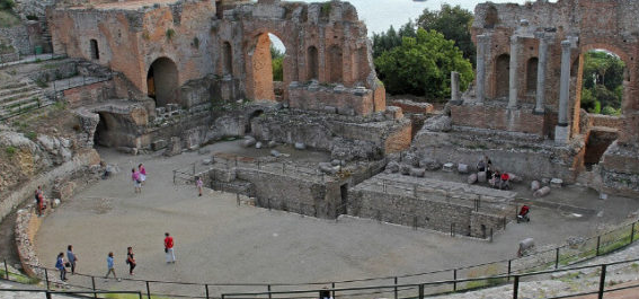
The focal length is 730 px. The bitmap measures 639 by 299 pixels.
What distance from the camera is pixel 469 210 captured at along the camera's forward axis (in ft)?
70.5

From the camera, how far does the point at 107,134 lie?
29842 mm

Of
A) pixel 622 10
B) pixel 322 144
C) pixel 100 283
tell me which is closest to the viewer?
pixel 100 283

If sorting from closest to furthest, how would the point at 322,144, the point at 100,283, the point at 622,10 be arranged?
the point at 100,283, the point at 622,10, the point at 322,144

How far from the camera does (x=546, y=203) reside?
71.3ft

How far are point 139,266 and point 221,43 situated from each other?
52.0 feet

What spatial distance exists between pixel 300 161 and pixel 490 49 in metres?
8.11

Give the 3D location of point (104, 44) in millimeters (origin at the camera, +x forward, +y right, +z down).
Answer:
(30944, -9131, -4450)

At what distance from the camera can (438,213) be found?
22.1 meters

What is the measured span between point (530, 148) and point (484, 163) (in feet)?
5.25

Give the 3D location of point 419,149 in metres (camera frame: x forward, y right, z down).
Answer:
(25.94, 3.60, 0.00)

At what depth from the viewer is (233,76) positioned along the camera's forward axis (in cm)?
3293

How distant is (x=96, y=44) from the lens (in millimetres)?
31547

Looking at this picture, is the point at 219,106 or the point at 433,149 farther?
the point at 219,106

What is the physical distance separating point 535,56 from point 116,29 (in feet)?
55.3

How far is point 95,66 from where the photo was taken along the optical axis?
31.0 metres

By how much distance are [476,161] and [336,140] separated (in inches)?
233

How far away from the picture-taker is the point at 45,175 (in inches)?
987

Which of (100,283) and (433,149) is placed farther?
(433,149)

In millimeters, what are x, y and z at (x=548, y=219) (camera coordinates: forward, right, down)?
(20738, 6572, 2007)

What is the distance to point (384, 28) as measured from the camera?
7098 centimetres

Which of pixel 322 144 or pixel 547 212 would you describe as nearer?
pixel 547 212

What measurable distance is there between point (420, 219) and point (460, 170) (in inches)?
122
